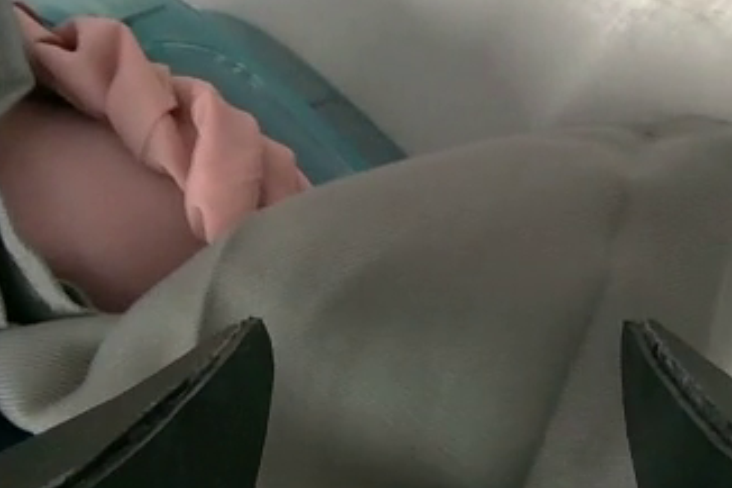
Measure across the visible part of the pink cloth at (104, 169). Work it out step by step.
True size ~ 4.9 cm
Endpoints: (38, 253), (178, 77)
Size in pixels = sqrt((178 - 38)**2 + (253 - 77)**2) = 225 px
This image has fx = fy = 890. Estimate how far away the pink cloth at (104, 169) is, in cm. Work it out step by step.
Distance = focal length * true size / size in pixels = 890 * 4.9 / 225 = 19.4 cm
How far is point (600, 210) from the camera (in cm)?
18.4
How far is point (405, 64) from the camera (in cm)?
27.5
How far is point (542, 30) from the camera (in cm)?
24.8
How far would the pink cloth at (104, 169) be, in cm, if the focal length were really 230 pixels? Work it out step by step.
Distance = focal length * true size / size in pixels = 230 * 4.9 / 225 = 5.0 cm
